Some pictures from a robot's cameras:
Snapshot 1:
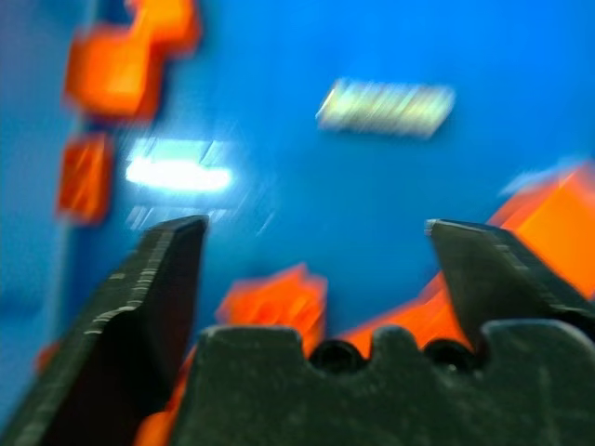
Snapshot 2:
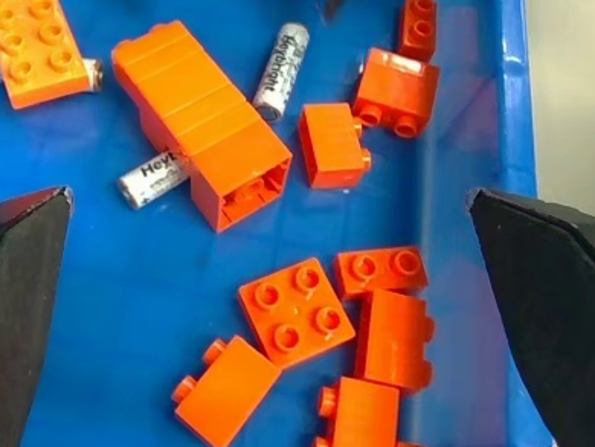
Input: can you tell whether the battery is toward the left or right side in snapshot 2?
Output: left
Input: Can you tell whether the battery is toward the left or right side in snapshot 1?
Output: right
